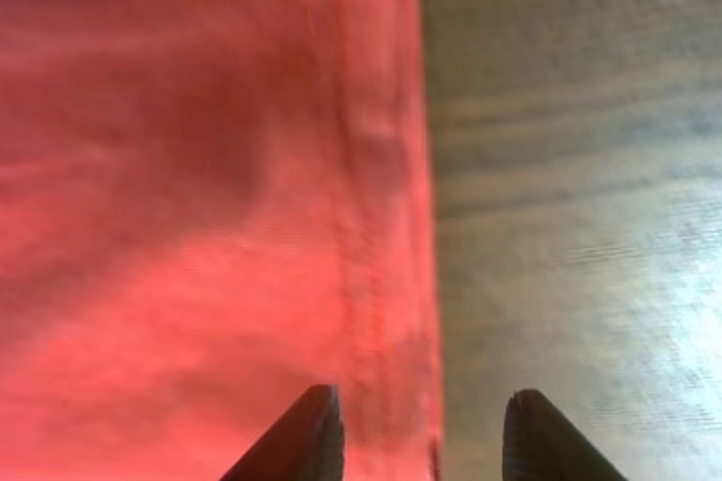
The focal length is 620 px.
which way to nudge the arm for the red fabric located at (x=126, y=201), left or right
Left.
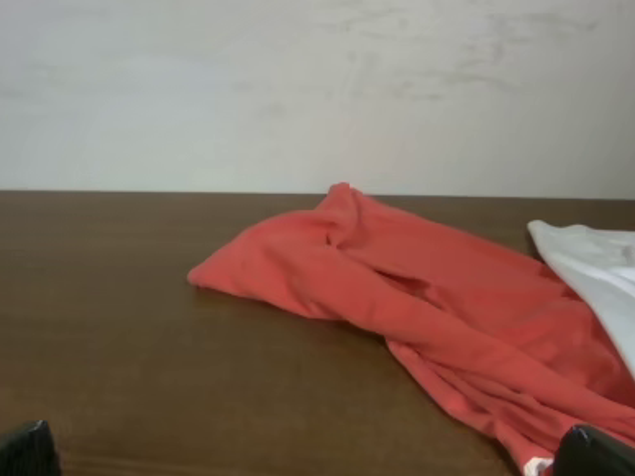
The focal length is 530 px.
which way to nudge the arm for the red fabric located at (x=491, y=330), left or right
Right.
